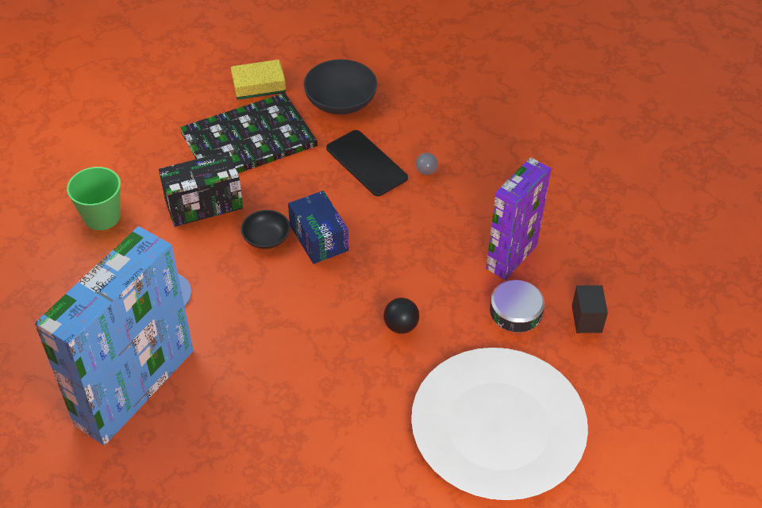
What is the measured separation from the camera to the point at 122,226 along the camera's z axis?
190.2cm

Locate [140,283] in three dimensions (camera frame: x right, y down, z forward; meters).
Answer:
(-0.327, 0.041, 1.517)

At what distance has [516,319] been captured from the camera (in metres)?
1.743

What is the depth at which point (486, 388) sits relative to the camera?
1.696 meters

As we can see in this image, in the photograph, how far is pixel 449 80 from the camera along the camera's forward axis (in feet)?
7.052

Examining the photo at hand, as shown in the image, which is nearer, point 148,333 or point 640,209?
point 148,333

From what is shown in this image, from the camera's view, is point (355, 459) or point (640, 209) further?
point (640, 209)

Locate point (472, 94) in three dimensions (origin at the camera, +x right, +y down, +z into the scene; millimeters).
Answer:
(175, -305, 2126)

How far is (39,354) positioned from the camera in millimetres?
1732

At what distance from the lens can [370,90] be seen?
2.101 metres

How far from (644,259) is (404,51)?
0.661 metres

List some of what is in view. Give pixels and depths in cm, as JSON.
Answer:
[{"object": "sponge", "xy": [258, 79], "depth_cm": 209.5}]

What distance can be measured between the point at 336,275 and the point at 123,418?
0.419 metres

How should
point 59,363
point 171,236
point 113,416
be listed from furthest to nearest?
point 171,236, point 113,416, point 59,363

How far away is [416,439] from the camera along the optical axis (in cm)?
162.1

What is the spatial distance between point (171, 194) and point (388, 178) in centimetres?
38.3

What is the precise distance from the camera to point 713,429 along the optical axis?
1.659m

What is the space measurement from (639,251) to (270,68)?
770 mm
